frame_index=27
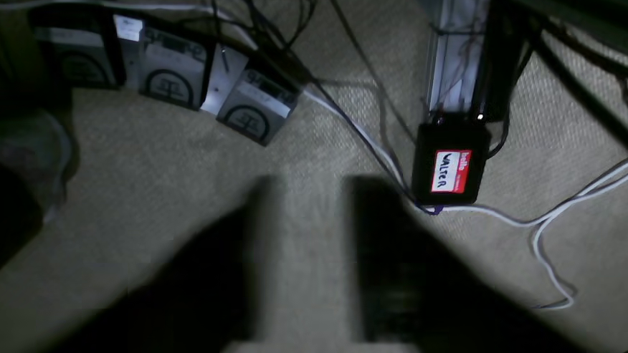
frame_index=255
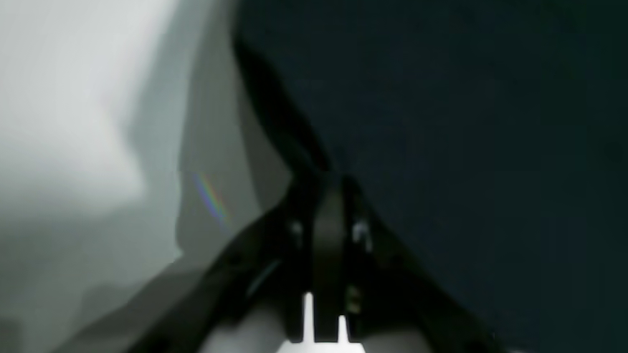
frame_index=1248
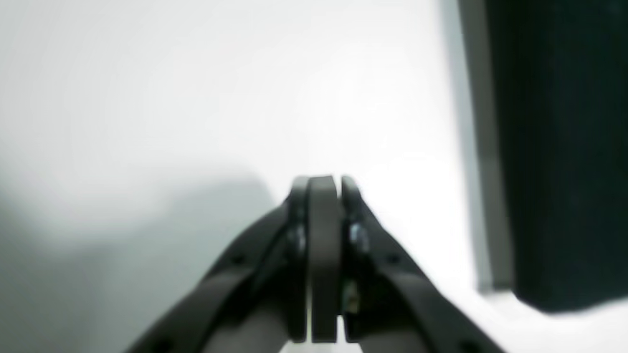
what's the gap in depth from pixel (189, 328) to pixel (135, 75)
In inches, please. 3.9 in.
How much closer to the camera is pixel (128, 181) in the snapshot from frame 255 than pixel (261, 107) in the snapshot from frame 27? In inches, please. 18.1 in.
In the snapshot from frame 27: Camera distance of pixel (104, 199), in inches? 29.0 in.
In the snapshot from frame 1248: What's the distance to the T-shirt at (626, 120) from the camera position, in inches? 6.4 in.
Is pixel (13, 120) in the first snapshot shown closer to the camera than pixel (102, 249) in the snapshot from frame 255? Nope.
